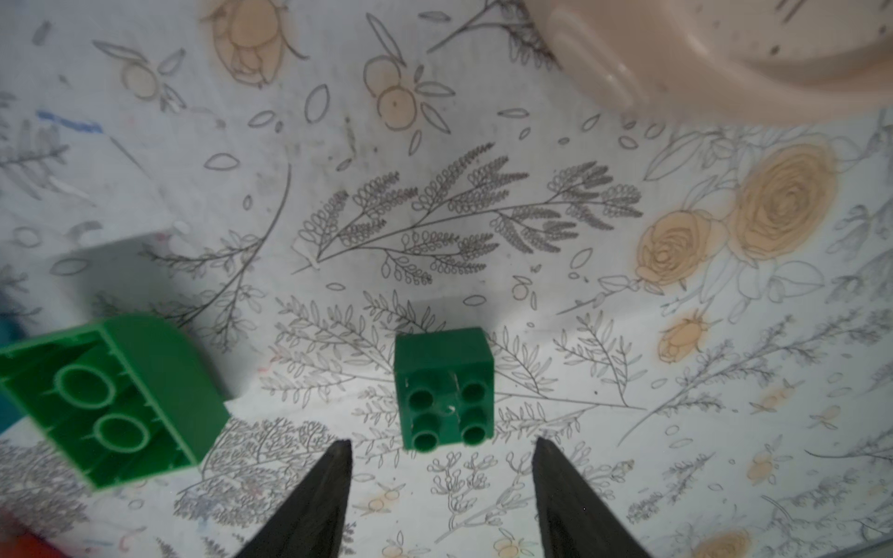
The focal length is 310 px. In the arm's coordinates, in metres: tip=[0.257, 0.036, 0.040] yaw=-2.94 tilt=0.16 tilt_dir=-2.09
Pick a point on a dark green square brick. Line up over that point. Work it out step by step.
Dark green square brick: at (444, 389)
Going straight down, the gripper lands at: (441, 435)
Gap right in the picture ~ 0.001 m
Gap up in the picture ~ 0.017 m
Picture right, in the arm's axes = (cos(yaw), sin(yaw)) = (cos(-2.94), sin(-2.94)) = (-0.980, -0.200)
Picture up, in the arm's axes = (-sin(yaw), cos(yaw)) = (0.200, -0.980)
Move = gap right * picture right + gap up * picture up = 0.001 * (-0.980, -0.200) + 0.017 * (0.200, -0.980) = (0.002, -0.017) m
New position = tip + move = (0.257, 0.036) + (0.002, -0.017) = (0.259, 0.019) m
Length of the move = sqrt(0.002**2 + (-0.017)**2) = 0.017 m
Lined up before moving (within 0.02 m)? 0.017 < 0.02, so yes
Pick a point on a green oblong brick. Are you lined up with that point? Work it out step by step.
Green oblong brick: at (111, 400)
Going straight down, the gripper lands at: (441, 435)
Gap right in the picture ~ -0.091 m
Gap up in the picture ~ 0.021 m
Picture right, in the arm's axes = (cos(yaw), sin(yaw)) = (cos(-2.94), sin(-2.94)) = (-0.980, -0.200)
Picture up, in the arm's axes = (-sin(yaw), cos(yaw)) = (0.200, -0.980)
Move = gap right * picture right + gap up * picture up = -0.091 * (-0.980, -0.200) + 0.021 * (0.200, -0.980) = (0.093, -0.002) m
New position = tip + move = (0.257, 0.036) + (0.093, -0.002) = (0.350, 0.034) m
Length of the move = sqrt(0.093**2 + (-0.002)**2) = 0.093 m
Lined up (within 0.02 m)? 0.093 >= 0.02, so no
